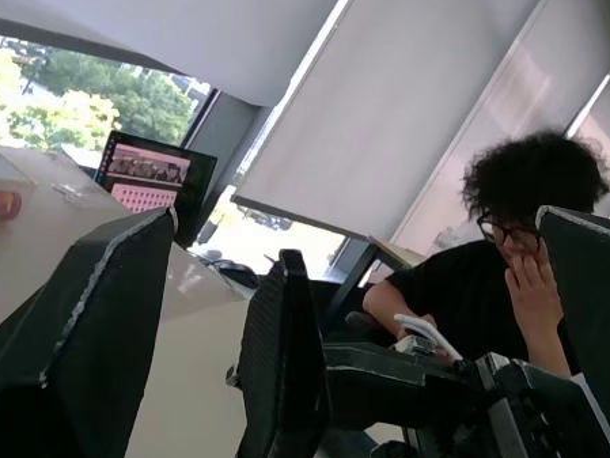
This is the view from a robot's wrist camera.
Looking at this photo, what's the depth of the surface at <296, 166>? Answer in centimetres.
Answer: 151.4 cm
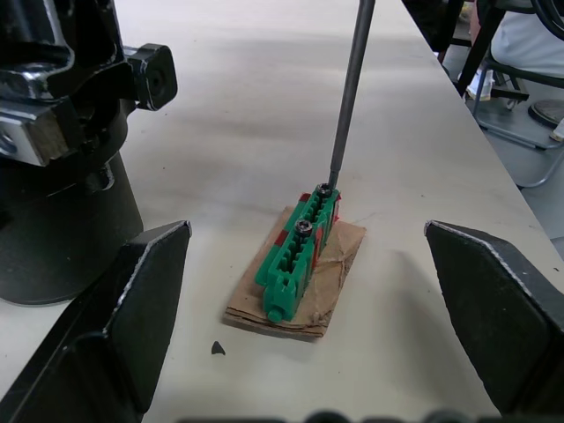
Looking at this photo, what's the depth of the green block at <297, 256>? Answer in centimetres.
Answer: 9.3 cm
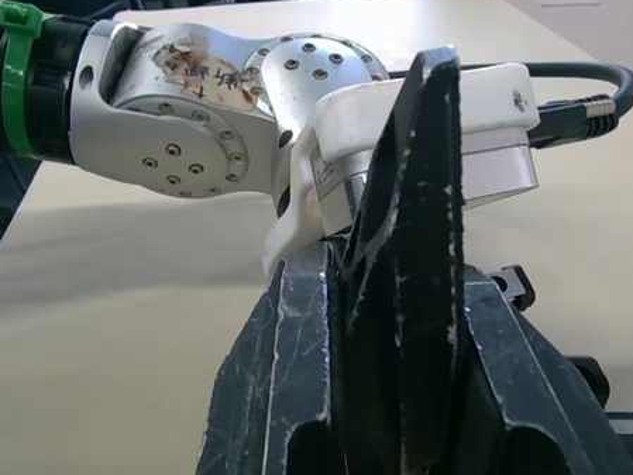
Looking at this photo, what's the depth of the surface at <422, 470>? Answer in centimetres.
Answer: 6.9 cm
